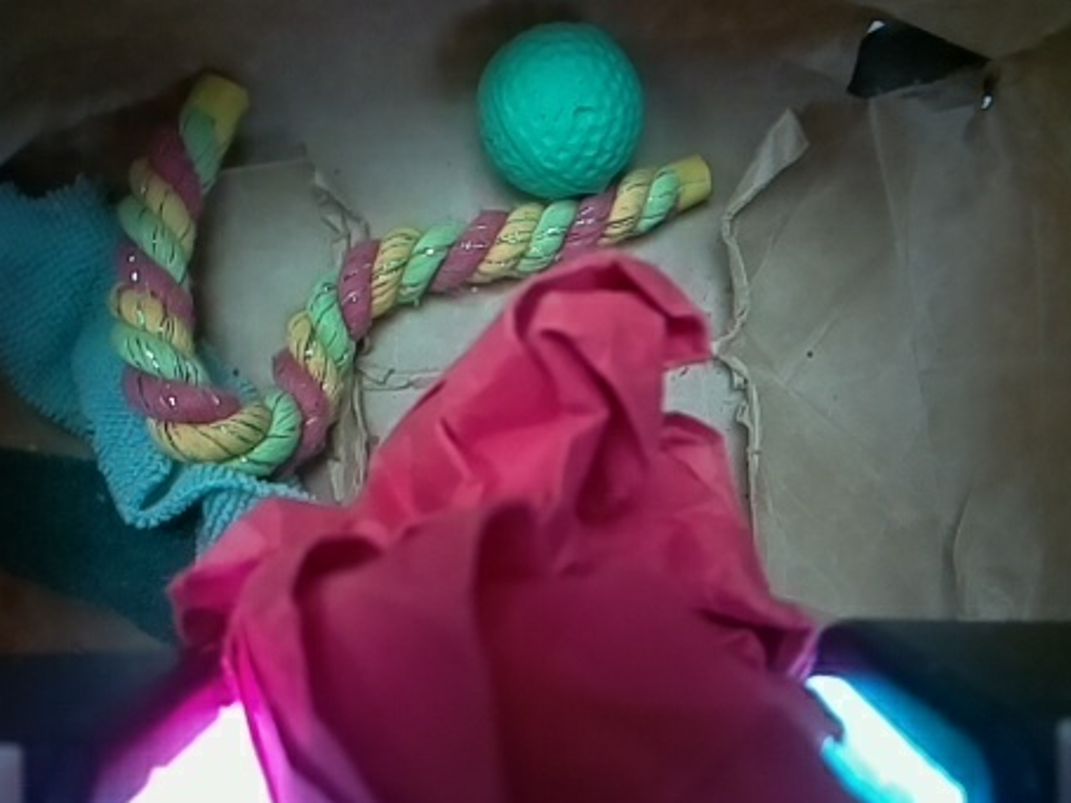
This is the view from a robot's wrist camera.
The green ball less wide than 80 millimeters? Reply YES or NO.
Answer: YES
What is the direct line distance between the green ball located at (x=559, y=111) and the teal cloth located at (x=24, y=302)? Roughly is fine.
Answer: The estimated distance from the teal cloth to the green ball is 143 millimeters.
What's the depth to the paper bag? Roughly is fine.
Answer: The paper bag appears at a camera distance of 194 millimeters.
